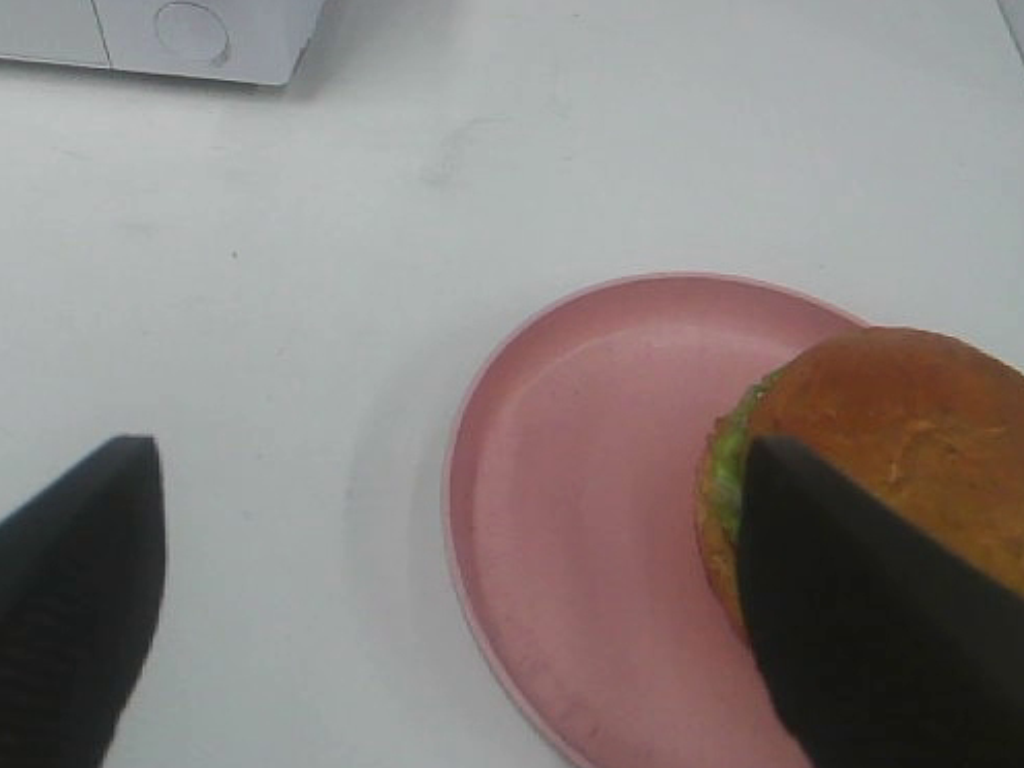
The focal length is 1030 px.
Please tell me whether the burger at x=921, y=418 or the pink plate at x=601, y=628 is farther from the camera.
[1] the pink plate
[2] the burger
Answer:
1
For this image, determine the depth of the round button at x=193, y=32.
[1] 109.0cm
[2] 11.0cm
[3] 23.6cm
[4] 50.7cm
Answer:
4
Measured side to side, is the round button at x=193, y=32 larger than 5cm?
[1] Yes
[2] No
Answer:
2
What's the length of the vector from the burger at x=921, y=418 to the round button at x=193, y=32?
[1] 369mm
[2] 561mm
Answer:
1
